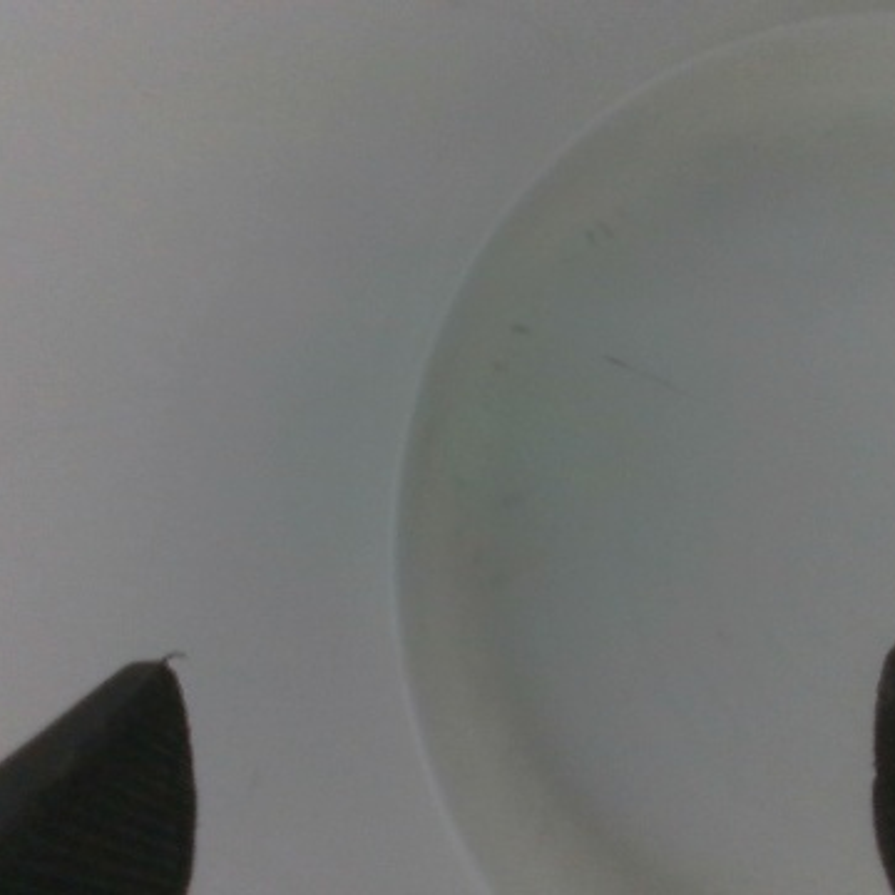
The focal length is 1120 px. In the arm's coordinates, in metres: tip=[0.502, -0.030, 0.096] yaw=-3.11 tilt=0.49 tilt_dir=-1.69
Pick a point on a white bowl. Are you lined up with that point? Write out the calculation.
White bowl: pixel (821, 448)
Where the gripper would land: (494, 662)
Gap right in the image ≈ 0.063 m
Gap up in the image ≈ 0.036 m
Image right, in the arm's axes = (cos(yaw), sin(yaw)) = (cos(-3.11), sin(-3.11)) = (-1.000, -0.032)
Image up, in the arm's axes = (-sin(yaw), cos(yaw)) = (0.032, -1.000)
Move = gap right * image right + gap up * image up = 0.063 * (-1.000, -0.032) + 0.036 * (0.032, -1.000) = (-0.062, -0.038) m
New position = tip + move = (0.502, -0.030) + (-0.062, -0.038) = (0.440, -0.068) m
Distance to move = sqrt((-0.062)^2 + (-0.038)^2) = 0.073 m
Lined up (within 0.02 m)? 0.073 >= 0.02, so no
